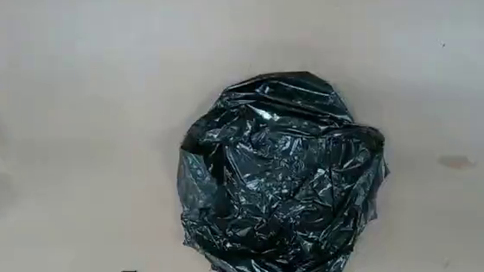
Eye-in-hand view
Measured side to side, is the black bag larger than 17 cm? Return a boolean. True
